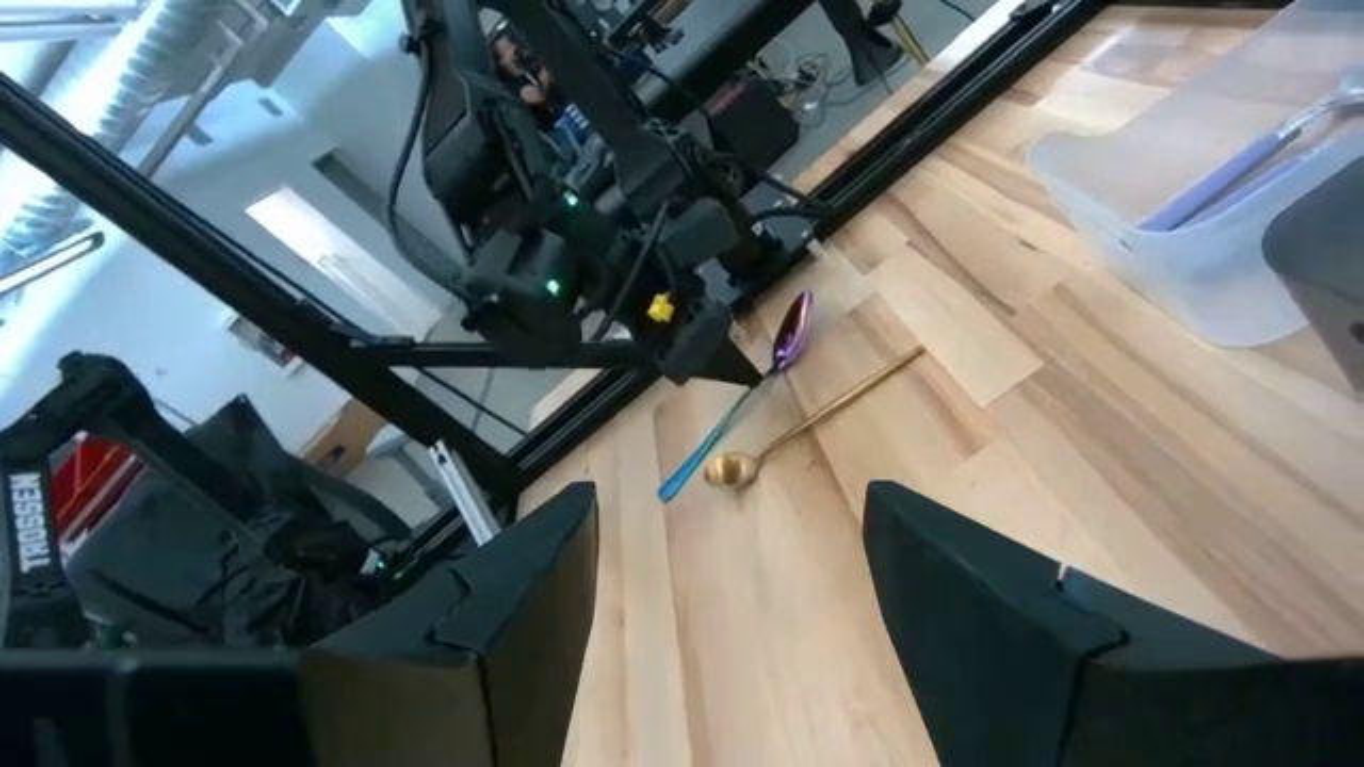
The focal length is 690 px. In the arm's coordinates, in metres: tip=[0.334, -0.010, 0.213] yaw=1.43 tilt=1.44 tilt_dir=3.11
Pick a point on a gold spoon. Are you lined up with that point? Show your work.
Gold spoon: pixel (732, 469)
Going straight down, the gripper lands: below the picture
Gap right in the picture ≈ -0.130 m
Gap up in the picture ≈ 0.317 m
Picture right, in the arm's axes = (cos(yaw), sin(yaw)) = (cos(1.43), sin(1.43)) = (0.140, 0.990)
Picture up, in the arm's axes = (-sin(yaw), cos(yaw)) = (-0.990, 0.140)
Move = gap right × picture right + gap up × picture up = -0.130 × (0.140, 0.990) + 0.317 × (-0.990, 0.140) = (-0.332, -0.084) m
Target = tip + move = (0.334, -0.010) + (-0.332, -0.084) = (0.002, -0.094) m
Length of the move = √((-0.332)² + (-0.084)²) = 0.342 m
Lined up (within 0.02 m)? 0.342 ≥ 0.02, so no
